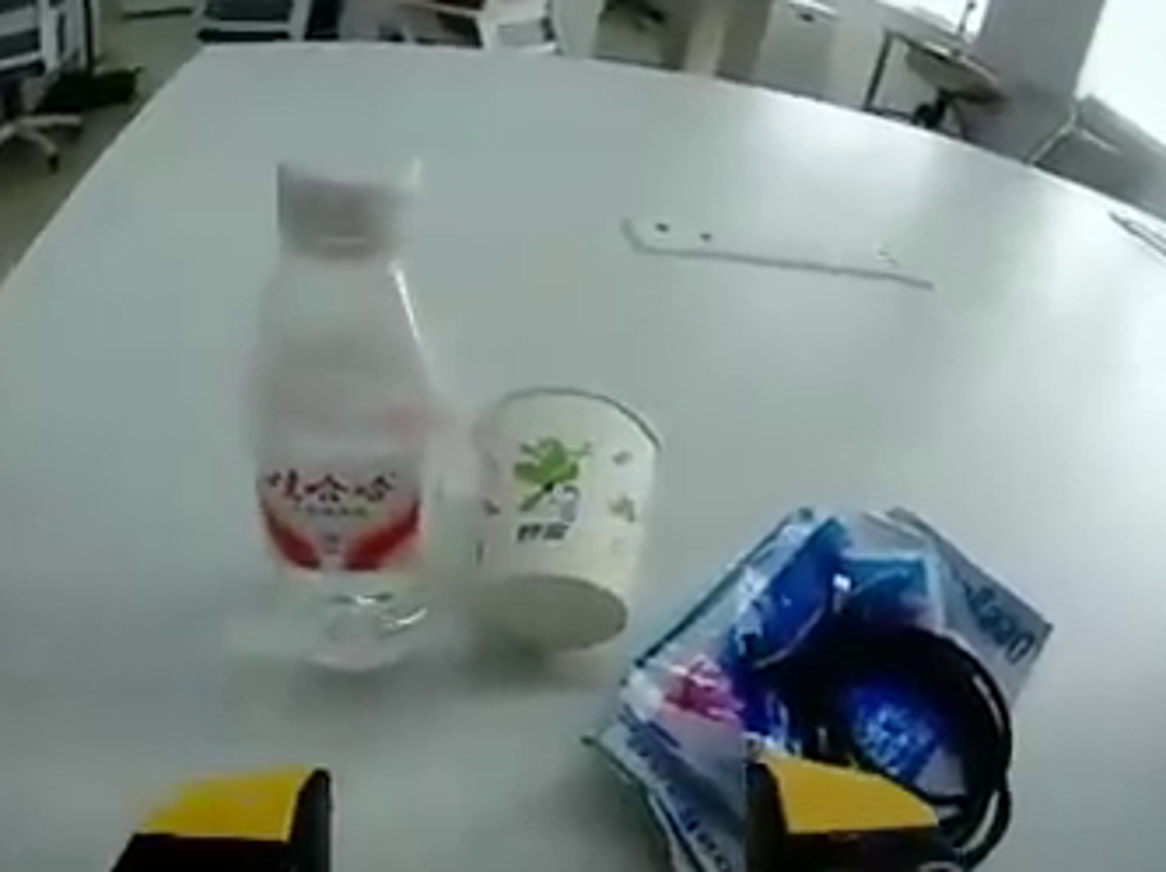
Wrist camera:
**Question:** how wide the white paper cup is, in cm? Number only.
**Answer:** 5.8

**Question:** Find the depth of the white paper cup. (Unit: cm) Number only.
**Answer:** 25.7

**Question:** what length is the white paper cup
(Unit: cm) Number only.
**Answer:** 9.5

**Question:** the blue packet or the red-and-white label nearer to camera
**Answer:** red-and-white label

